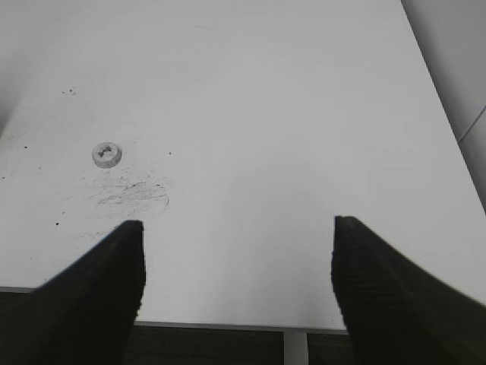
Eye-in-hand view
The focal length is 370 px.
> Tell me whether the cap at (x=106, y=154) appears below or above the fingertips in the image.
In the image, the cap at (x=106, y=154) is above the fingertips.
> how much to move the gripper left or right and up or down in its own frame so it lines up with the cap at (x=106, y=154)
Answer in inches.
It's 6 inches to the left and 3 inches down in the gripper's frame.
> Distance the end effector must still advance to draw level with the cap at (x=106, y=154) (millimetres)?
291 millimetres in the pointing direction.
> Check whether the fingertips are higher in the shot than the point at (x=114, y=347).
Yes.
